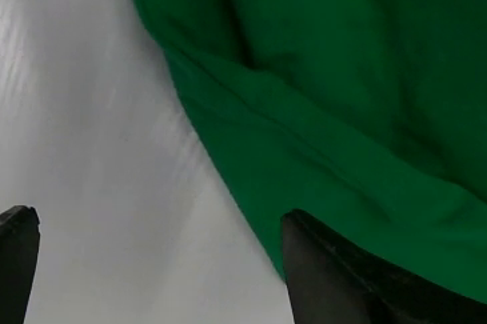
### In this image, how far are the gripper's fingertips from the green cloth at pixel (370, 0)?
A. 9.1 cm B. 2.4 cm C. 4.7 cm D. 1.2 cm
A

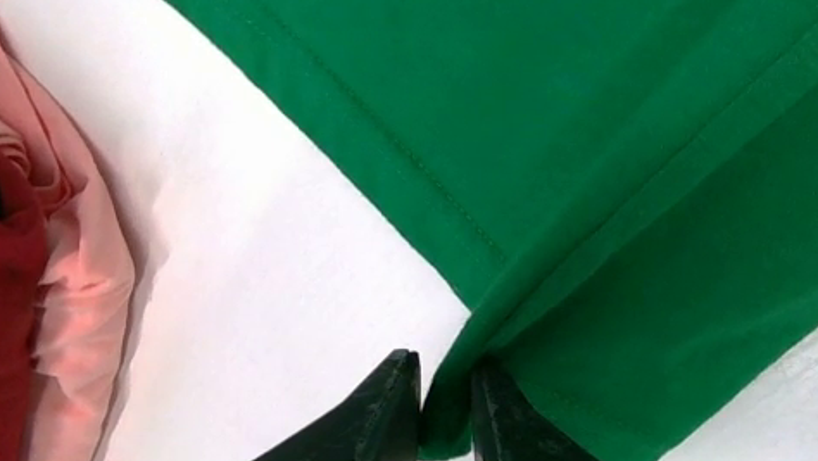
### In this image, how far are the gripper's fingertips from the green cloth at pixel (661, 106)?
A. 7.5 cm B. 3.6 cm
A

